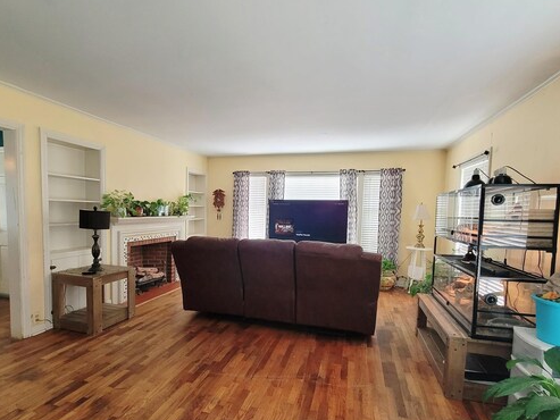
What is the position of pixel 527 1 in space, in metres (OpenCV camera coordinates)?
(1.26, -1.05, 1.65)

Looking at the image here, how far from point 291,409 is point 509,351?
1572 millimetres

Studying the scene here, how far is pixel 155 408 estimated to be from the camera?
1.86m

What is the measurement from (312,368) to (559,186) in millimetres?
2197

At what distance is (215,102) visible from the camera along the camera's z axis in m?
3.18

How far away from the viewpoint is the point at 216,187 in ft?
20.8

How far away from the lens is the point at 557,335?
1.71 meters

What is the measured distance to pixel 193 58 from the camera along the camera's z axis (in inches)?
89.2

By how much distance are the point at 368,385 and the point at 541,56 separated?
2.65 meters

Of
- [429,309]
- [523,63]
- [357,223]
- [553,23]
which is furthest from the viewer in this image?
[357,223]

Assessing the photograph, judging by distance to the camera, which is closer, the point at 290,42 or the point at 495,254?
the point at 290,42

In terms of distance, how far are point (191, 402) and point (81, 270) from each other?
223cm

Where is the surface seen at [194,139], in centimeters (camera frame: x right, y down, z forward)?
(-137, -111, 480)

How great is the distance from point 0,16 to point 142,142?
274 centimetres

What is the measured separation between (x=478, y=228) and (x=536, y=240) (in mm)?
387

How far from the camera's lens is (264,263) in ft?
10.3

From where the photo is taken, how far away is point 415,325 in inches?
137

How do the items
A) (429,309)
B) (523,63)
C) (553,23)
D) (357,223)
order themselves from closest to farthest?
(553,23)
(523,63)
(429,309)
(357,223)

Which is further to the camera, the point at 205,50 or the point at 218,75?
the point at 218,75

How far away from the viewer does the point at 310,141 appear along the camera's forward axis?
485cm

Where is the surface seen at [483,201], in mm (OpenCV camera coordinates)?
(1414, -48, 2144)

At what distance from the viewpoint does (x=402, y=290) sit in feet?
17.2

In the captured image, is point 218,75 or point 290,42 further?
point 218,75
